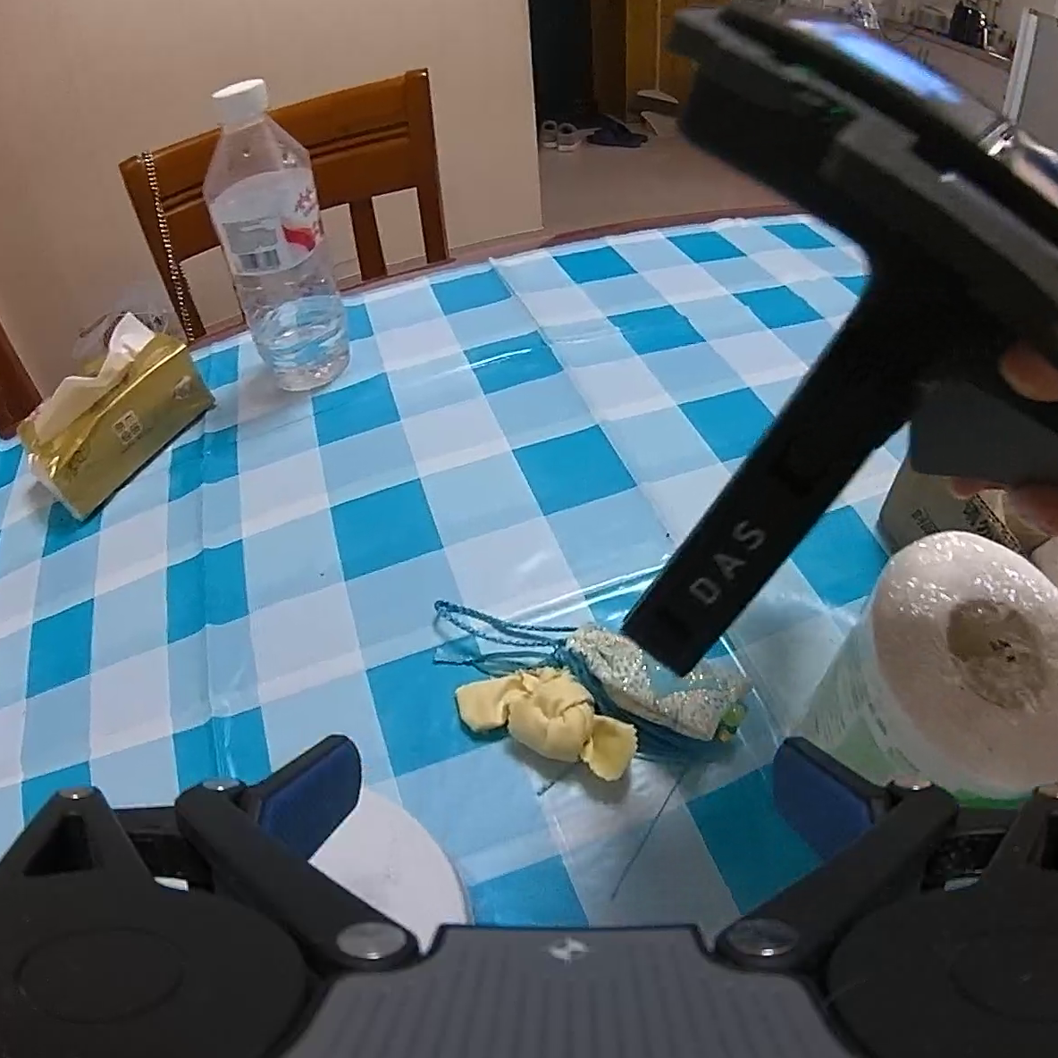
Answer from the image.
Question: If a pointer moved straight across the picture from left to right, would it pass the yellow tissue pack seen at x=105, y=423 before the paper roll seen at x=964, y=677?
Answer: yes

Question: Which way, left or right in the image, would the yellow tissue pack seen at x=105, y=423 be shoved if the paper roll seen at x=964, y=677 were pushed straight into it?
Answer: left

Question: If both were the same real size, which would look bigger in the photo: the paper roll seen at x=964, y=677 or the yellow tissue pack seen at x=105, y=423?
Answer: the paper roll

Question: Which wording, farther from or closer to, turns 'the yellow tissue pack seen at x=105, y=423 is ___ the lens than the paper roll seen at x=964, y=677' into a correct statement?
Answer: farther from

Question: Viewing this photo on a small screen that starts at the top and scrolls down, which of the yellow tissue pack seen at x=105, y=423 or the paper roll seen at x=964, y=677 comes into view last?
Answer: the paper roll

